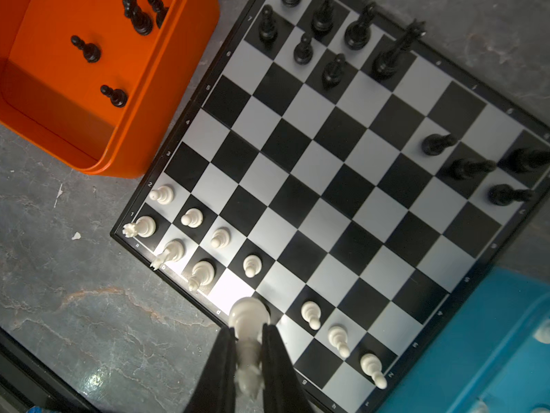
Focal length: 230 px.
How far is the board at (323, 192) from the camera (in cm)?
18.4
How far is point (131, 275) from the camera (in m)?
0.238
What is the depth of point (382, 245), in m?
0.192
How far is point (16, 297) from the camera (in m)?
0.255
